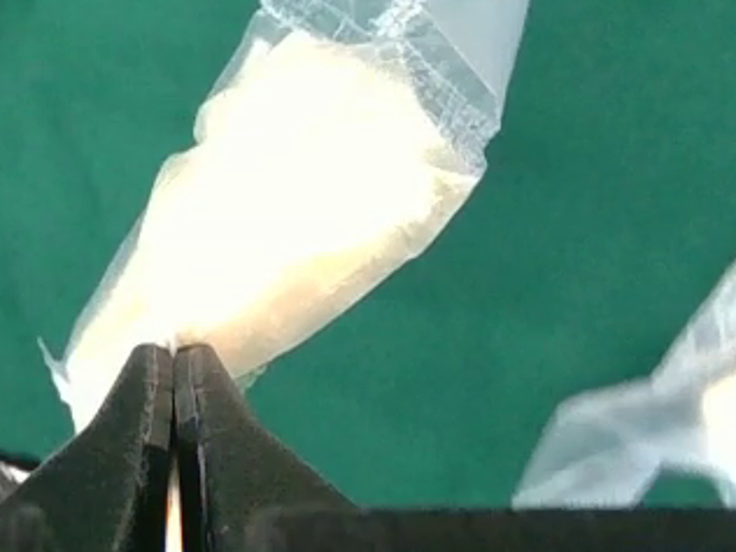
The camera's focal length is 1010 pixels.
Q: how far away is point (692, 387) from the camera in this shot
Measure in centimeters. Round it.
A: 28 centimeters
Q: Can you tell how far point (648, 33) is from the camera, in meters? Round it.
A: 0.25 meters
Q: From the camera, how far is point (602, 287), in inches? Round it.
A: 11 inches
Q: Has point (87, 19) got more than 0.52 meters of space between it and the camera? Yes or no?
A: no
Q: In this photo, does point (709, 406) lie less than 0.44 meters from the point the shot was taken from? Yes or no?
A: yes
